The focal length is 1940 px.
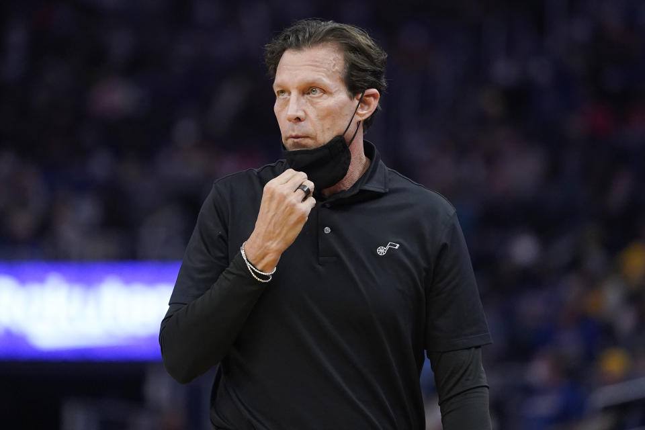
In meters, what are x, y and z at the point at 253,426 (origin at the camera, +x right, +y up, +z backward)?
(-0.18, -0.54, -4.93)

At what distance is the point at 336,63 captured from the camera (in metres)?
5.21

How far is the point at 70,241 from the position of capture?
1937 cm

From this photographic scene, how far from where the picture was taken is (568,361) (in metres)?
16.0

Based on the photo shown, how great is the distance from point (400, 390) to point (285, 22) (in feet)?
71.1

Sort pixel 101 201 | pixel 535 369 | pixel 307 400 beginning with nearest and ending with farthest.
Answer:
pixel 307 400 < pixel 535 369 < pixel 101 201

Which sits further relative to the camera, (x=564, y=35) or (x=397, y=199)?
(x=564, y=35)

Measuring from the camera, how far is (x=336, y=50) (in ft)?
17.1

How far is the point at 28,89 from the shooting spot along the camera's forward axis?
24.5 metres

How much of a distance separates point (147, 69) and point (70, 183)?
4140mm

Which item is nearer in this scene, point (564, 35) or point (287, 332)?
point (287, 332)

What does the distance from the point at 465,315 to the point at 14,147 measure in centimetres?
1807

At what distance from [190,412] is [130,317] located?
3.92ft

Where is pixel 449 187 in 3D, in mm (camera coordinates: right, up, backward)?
(1413, 309, -21516)

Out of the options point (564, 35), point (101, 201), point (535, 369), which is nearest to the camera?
point (535, 369)

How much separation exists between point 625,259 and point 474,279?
13.1 meters

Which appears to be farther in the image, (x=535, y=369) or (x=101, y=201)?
(x=101, y=201)

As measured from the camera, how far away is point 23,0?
88.5 feet

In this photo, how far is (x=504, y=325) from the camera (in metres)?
18.2

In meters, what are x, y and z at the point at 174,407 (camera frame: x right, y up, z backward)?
(-1.43, -1.86, -18.77)

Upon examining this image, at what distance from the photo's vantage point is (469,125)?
23.5 meters

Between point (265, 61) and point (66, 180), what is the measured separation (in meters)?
16.0

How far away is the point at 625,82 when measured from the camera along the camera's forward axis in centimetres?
2314
